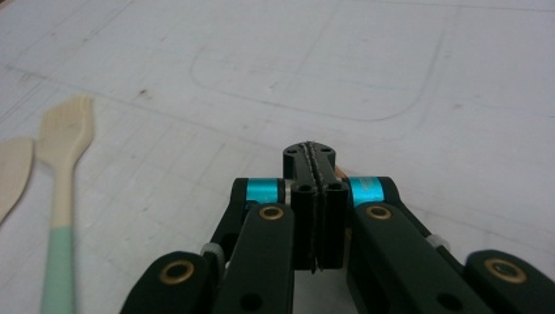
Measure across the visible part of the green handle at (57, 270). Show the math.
Real span ≈ 1.2 cm
Endpoints: (46, 270), (72, 270)
Apparent span = 72 - 46 = 26 px
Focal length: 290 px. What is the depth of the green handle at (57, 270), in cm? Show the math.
Distance = focal length · real span / apparent span = 290 · 1.2 / 26 = 13.4 cm
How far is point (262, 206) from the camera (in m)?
0.073
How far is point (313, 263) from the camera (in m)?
0.079
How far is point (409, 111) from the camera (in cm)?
13.1
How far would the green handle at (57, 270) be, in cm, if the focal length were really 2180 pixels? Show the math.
Distance = focal length · real span / apparent span = 2180 · 1.2 / 26 = 100.6 cm
